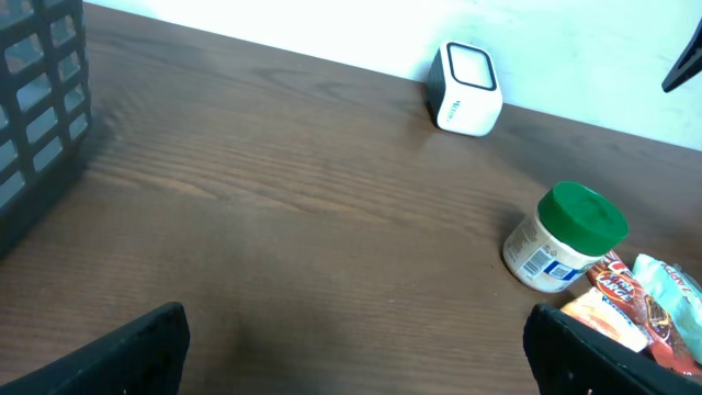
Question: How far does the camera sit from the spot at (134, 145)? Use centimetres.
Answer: approximately 32.2cm

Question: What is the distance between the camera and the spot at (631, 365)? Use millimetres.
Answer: approximately 62mm

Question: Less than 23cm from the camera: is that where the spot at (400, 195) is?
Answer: no

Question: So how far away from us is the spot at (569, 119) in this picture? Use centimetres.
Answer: approximately 68.7cm

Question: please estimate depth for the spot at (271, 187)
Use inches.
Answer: approximately 13.1in

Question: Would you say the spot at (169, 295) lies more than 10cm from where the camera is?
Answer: yes

